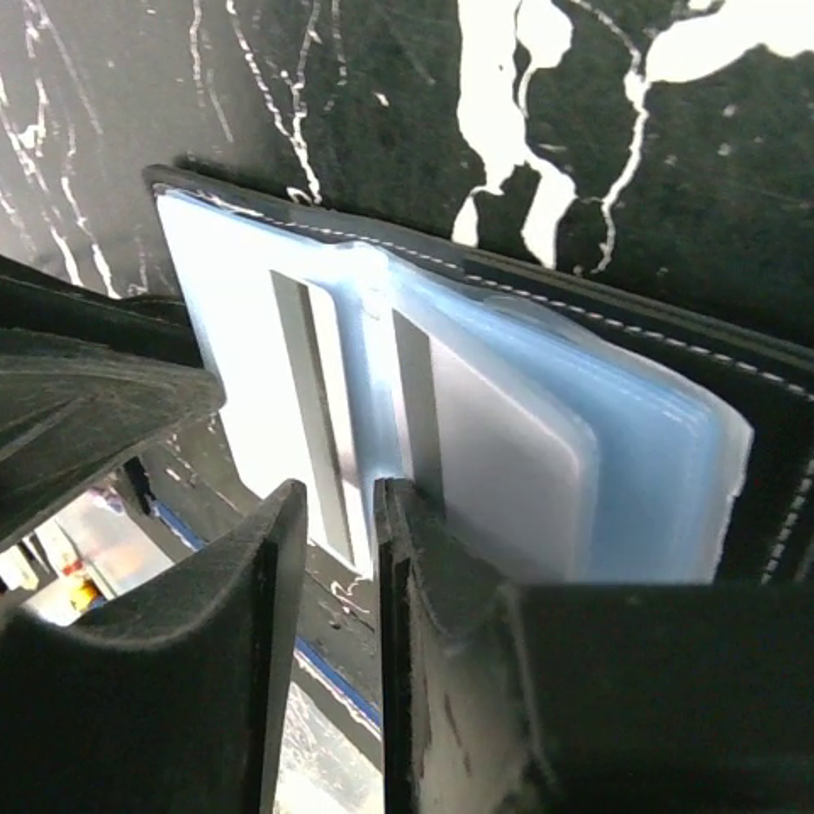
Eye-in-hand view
To reach the horizontal middle of the picture, the striped card located at <231, 340> must slide right.
Side of the card holder located at <646, 458> the gripper is on (as seen in the image): left
